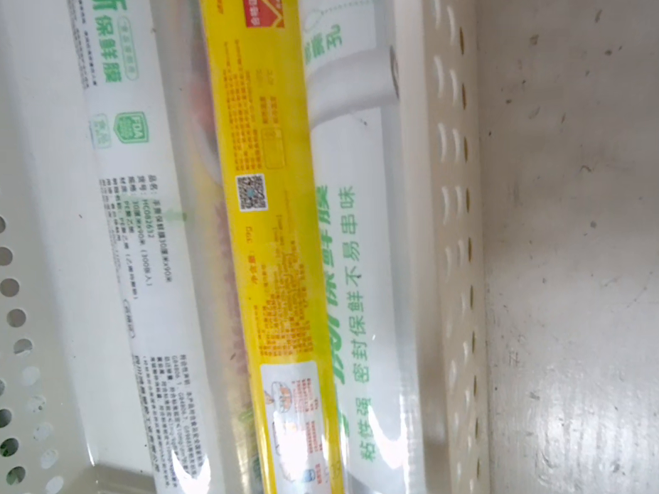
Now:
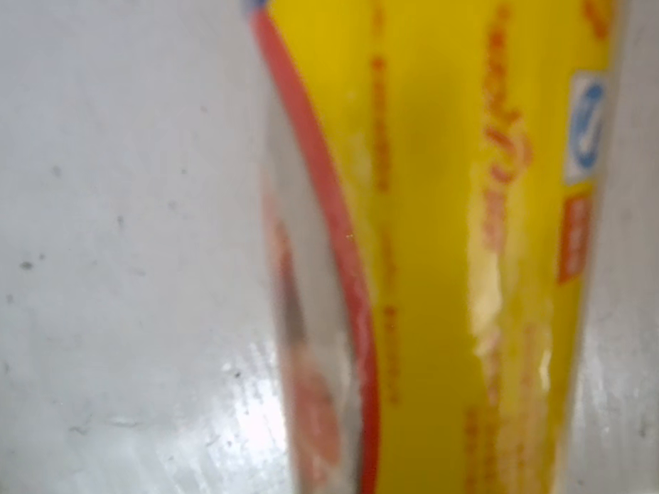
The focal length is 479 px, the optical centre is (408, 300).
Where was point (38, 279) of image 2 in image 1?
[611, 56]
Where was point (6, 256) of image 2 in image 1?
[599, 40]
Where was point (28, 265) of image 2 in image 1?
[609, 47]
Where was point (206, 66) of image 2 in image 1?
out of view
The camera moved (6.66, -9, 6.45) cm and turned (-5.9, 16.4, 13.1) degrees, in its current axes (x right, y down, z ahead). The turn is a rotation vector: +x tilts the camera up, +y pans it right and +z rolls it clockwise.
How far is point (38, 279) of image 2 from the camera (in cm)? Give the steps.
In image 1: (611, 56)
Lens distortion: small, but non-square pixels can throw off triangulation
Depth ≈ 8.5 cm
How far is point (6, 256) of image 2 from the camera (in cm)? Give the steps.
In image 1: (599, 40)
Lens distortion: small, but non-square pixels can throw off triangulation
Depth ≈ 8.3 cm
